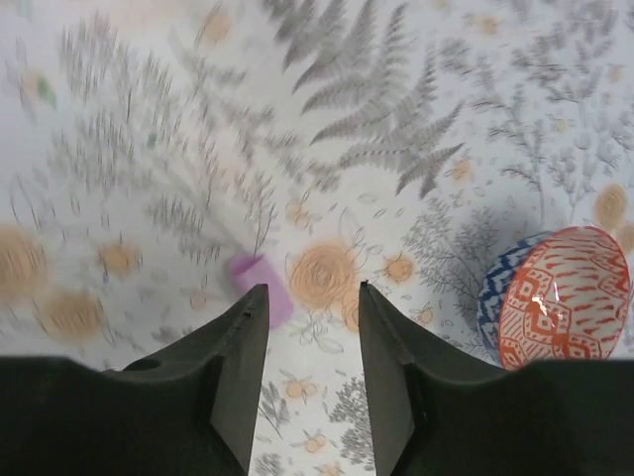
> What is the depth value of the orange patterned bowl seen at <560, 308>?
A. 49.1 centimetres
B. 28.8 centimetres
B
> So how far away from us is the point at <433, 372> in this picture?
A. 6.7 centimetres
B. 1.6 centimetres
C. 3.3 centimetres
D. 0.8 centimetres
A
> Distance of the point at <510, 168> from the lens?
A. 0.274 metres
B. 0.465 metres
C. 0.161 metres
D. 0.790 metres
A
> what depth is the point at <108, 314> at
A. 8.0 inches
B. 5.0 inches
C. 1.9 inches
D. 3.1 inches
A
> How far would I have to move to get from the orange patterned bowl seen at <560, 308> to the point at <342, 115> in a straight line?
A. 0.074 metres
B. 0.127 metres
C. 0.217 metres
C
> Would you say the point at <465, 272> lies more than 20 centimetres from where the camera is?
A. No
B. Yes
B
